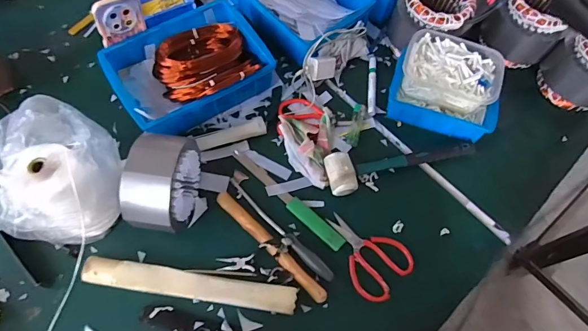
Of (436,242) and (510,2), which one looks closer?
(436,242)

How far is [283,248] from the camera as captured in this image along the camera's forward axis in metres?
0.63

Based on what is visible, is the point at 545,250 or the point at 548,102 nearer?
the point at 548,102

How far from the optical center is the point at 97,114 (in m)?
0.75

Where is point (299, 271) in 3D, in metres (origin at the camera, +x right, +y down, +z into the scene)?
(0.009, 0.172, 0.621)

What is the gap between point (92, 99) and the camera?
30.12 inches

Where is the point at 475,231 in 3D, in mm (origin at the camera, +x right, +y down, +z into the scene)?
(317, 116, 668)

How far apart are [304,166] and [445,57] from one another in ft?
1.04

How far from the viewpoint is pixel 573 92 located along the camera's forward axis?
29.70 inches

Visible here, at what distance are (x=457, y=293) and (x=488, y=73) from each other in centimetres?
38.8

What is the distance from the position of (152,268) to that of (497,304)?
120.6 centimetres

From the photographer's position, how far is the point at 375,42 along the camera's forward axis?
0.83 meters

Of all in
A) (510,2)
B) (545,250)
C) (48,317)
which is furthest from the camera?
(545,250)

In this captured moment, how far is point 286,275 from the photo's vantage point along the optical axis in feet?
2.02

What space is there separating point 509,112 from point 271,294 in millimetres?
586

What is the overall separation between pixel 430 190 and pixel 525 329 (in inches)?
36.86

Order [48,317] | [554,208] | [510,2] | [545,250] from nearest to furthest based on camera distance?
[48,317]
[510,2]
[545,250]
[554,208]

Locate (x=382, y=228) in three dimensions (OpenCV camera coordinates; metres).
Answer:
(0.153, 0.109, 0.663)

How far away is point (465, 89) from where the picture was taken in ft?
2.19

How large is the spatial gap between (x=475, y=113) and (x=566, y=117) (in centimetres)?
20.4

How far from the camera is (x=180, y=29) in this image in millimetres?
748

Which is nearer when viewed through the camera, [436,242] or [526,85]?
[436,242]

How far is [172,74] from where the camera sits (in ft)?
2.38
